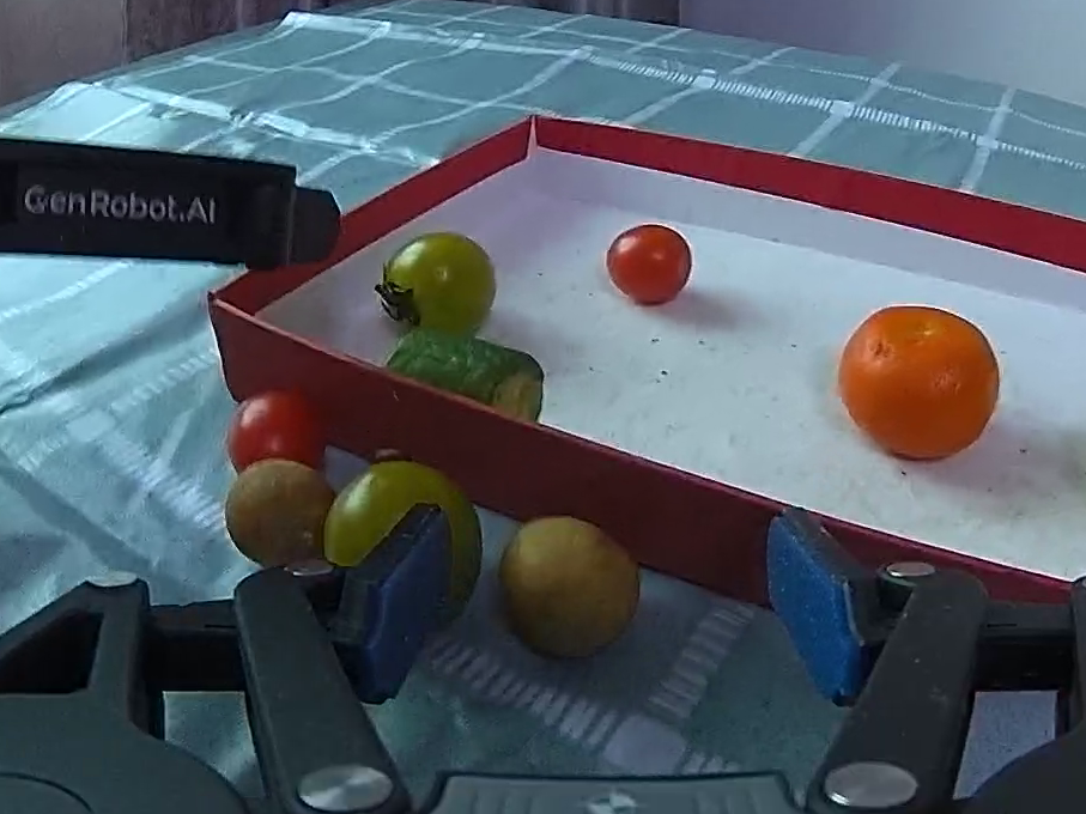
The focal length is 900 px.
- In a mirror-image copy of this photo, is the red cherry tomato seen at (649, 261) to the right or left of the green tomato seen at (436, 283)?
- left
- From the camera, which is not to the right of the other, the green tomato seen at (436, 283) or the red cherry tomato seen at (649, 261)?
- the green tomato
